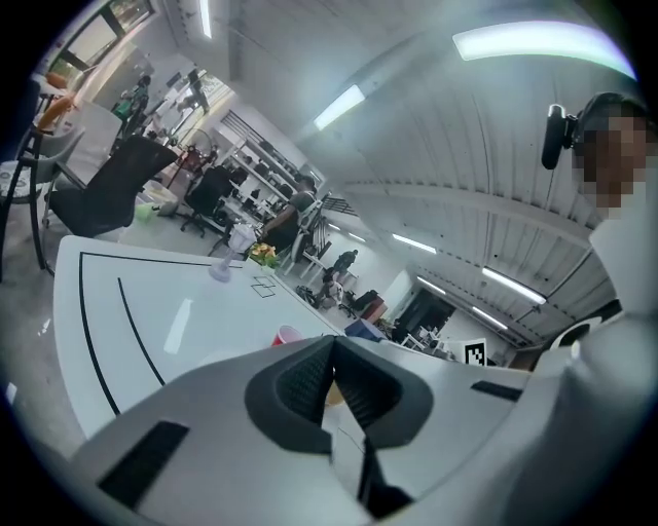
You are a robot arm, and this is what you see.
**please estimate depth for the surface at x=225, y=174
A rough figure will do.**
2.2 meters

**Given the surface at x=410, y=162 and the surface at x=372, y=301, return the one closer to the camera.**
The surface at x=410, y=162

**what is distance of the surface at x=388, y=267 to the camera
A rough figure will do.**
4.7 meters

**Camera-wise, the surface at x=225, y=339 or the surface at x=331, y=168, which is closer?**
The surface at x=225, y=339

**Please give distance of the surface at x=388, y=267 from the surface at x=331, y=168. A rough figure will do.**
3.3 meters

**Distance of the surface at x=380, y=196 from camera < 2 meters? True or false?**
False

